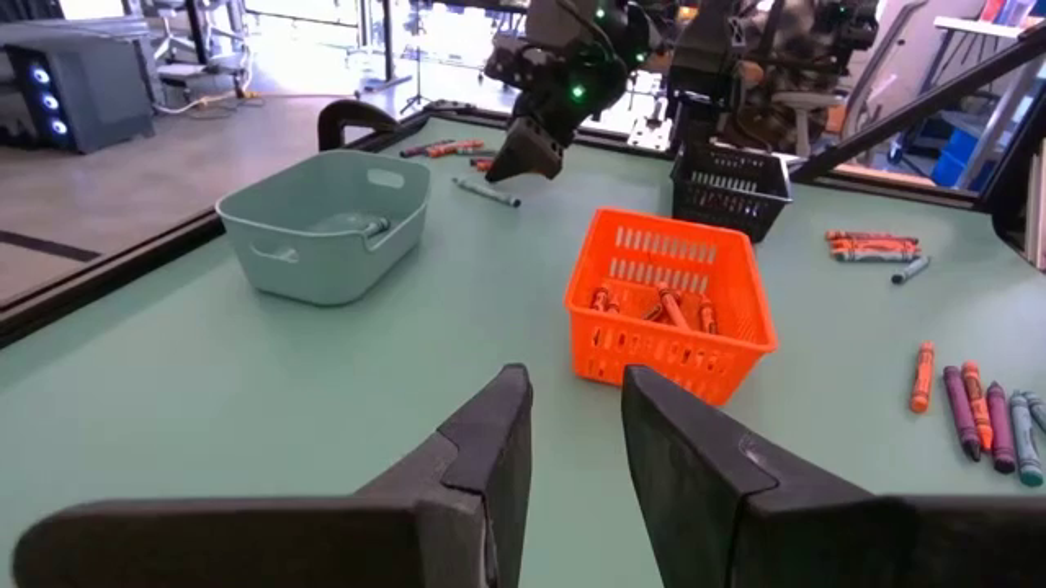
Suppose the orange crayon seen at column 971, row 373 gets flicked horizontally so it leaves the picture as soon as possible. Does it go left or right?
A: left B: right
B
What sign is the teal tray seen at column 303, row 204's horizontal offset from centre if rightward counts as positive, negative or positive?
A: negative B: positive
A
